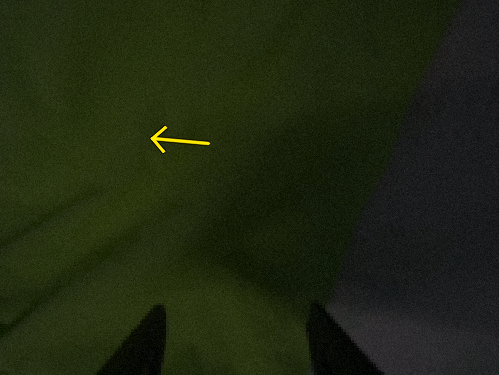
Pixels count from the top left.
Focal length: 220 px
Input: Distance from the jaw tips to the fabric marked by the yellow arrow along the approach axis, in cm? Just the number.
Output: 4.7
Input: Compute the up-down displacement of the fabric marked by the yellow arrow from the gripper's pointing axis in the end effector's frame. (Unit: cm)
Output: up by 5.9
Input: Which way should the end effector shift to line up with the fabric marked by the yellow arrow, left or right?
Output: left
